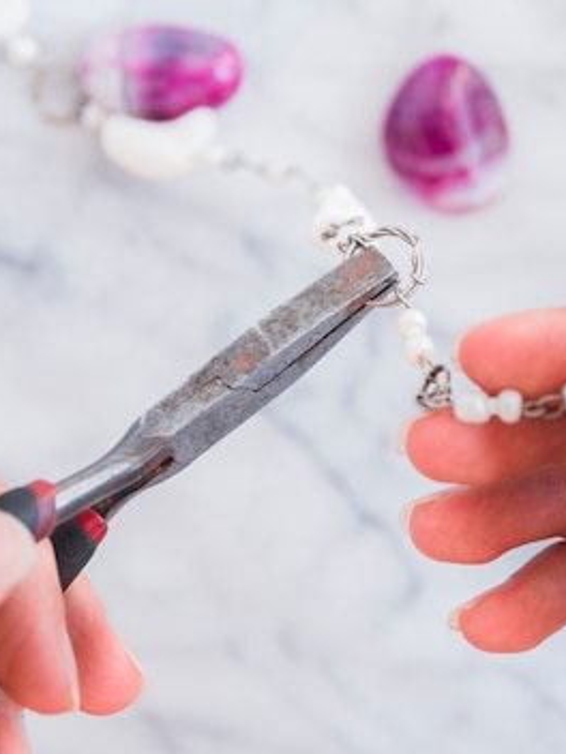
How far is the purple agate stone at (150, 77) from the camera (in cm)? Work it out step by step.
Edge pixels: (79, 71), (243, 71)
Real size: about 2.8 cm
Size in the image = 243 - 79 = 164 px
Focal length: about 1960 px
Distance = focal length * real size / size in the image = 1960 * 2.8 / 164 = 33.5 cm
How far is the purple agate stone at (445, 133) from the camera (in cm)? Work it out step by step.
Edge pixels: (445, 54), (445, 212)
Real size: about 2.7 cm
Size in the image = 212 - 54 = 158 px
Distance = focal length * real size / size in the image = 1960 * 2.7 / 158 = 33.5 cm
